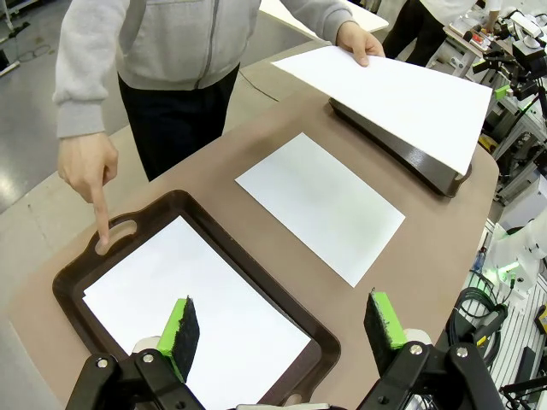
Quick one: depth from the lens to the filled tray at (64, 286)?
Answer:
15.9 inches.
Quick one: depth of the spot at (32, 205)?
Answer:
50.1 inches.
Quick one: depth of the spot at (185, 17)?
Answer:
17.3 inches.
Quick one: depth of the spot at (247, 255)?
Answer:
19.2 inches.
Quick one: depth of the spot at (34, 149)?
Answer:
56.0 inches.
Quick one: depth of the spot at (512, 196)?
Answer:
75.5 inches.
